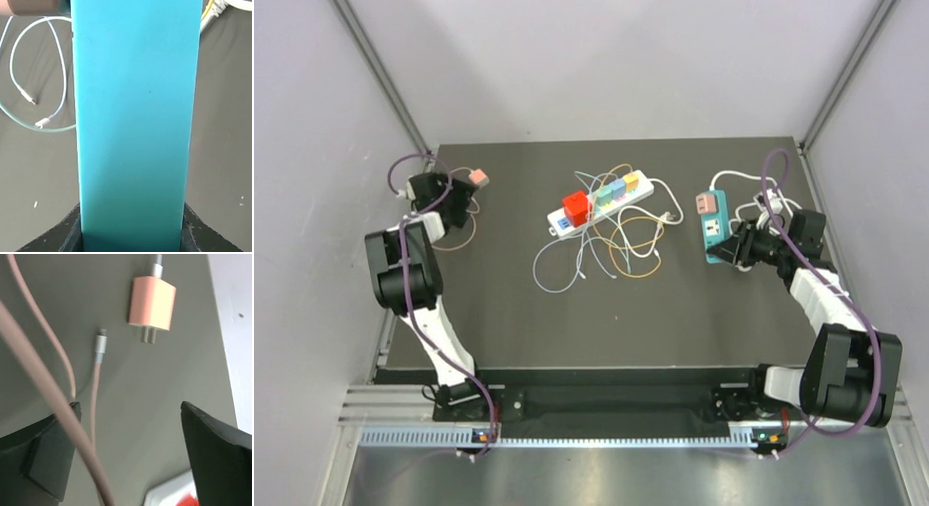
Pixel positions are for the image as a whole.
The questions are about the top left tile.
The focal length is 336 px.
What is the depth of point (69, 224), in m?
0.106
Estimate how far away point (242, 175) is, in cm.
25.3
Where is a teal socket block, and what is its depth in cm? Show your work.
Location: (132, 121)
Edges: (77, 138), (190, 138)
Span in pixels = 190 - 77 = 113 px
Real span ~ 3.0 cm
Depth = focal length * real span / span in pixels = 336 * 3.0 / 113 = 8.9 cm
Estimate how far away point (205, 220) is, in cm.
26.5
